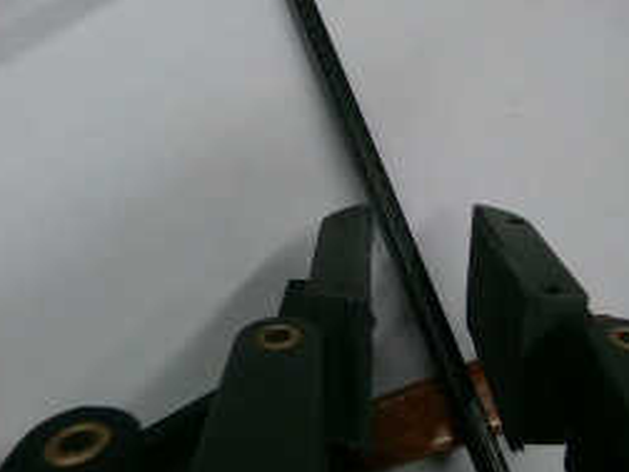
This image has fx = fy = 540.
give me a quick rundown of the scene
A dark gripper with two open jaws is over a plain whitish surface. A long thin black rod with a textured look runs diagonally between the jaws, crossing a glossy reddish-brown piece near the bottom.
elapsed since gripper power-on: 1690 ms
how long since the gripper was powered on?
1690 ms
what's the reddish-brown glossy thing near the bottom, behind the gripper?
It looks like a piece of polished wood or something with a wood-like finish, only partly visible.
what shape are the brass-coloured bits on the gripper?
round, like rings
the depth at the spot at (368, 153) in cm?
13.0 cm
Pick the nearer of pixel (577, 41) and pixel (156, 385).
Pixel (156, 385)
